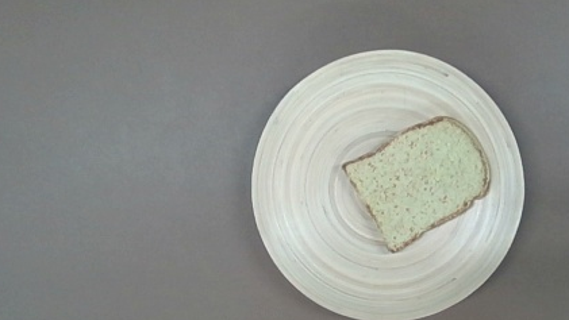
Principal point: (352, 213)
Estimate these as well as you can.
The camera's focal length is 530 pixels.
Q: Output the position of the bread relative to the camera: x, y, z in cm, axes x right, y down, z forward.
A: (7.7, -3.7, 58.5)
